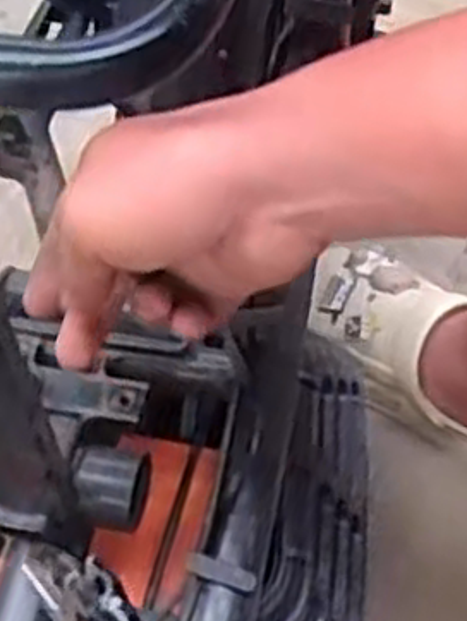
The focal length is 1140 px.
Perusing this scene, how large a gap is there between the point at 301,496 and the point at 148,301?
25.4 cm

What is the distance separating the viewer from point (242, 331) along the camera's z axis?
1.825ft

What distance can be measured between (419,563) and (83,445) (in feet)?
1.208

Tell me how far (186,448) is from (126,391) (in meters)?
0.098

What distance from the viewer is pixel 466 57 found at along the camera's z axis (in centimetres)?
36.2

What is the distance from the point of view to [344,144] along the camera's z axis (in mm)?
363

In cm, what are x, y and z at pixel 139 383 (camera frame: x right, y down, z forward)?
(-4.6, 3.5, 57.1)

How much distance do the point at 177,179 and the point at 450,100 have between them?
9.2cm

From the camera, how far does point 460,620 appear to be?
2.684 ft

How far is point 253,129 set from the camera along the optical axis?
0.366 metres

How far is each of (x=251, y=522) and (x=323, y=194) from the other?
25.6 centimetres

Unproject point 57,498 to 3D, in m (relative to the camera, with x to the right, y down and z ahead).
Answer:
(-0.076, 0.081, 0.512)

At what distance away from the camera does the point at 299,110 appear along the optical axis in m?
0.366

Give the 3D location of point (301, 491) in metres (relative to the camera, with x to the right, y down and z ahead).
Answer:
(0.039, 0.101, 0.656)

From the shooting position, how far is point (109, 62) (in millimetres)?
287

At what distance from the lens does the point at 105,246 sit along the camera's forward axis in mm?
396

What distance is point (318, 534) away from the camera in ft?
2.203
